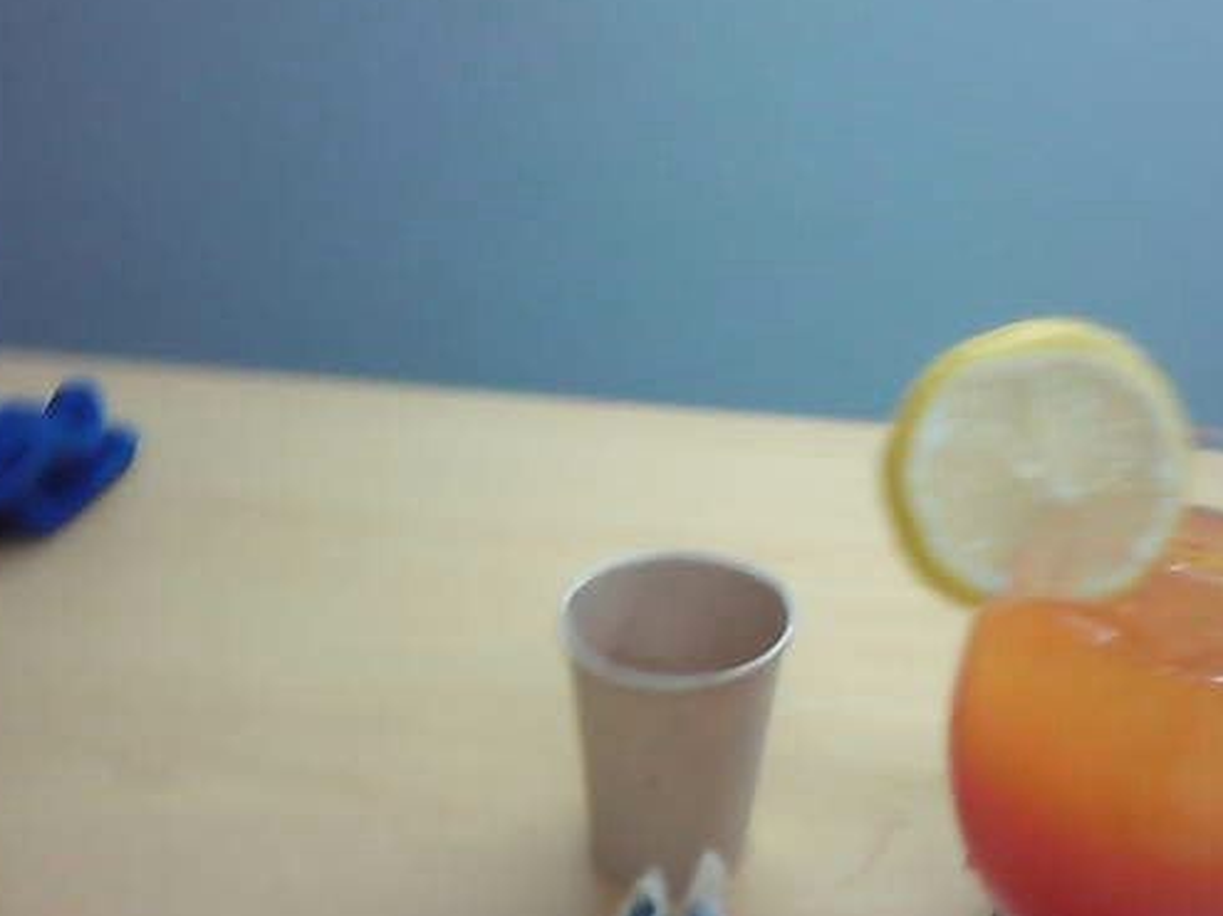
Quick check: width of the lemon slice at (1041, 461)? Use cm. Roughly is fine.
5 centimeters.
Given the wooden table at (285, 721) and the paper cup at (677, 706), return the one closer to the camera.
The paper cup.
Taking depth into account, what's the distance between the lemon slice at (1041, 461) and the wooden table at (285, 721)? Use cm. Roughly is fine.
35 centimeters.
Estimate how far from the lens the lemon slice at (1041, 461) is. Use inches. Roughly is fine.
7 inches.
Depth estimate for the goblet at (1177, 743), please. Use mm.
178 millimeters.
